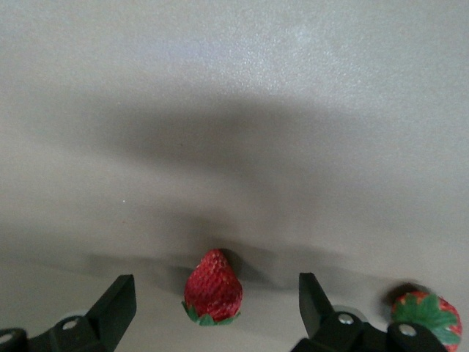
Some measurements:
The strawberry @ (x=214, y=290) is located 1.7cm from the end effector's fingertips.
